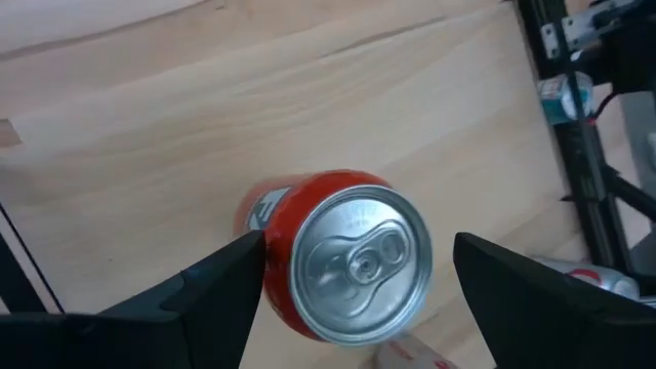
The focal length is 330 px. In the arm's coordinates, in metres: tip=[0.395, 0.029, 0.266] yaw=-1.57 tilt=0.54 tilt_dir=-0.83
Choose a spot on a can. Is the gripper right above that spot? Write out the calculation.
Can: at (350, 251)
Going straight down, the gripper lands at: (358, 244)
Error right in the image ≈ -0.003 m
Error up in the image ≈ -0.003 m
Image right, in the arm's axes = (cos(yaw), sin(yaw)) = (cos(-1.57), sin(-1.57)) = (0.001, -1.000)
Image up, in the arm's axes = (-sin(yaw), cos(yaw)) = (1.000, 0.001)
Move = error right * image right + error up * image up = -0.003 * (0.001, -1.000) + (-0.003) * (1.000, 0.001) = (-0.003, 0.003) m
Target = tip + move = (0.395, 0.029) + (-0.003, 0.003) = (0.392, 0.032) m
Distance to move = sqrt((-0.003)^2 + 0.003^2) = 0.004 m
Lined up (within 0.02 m)? 0.004 < 0.02, so yes
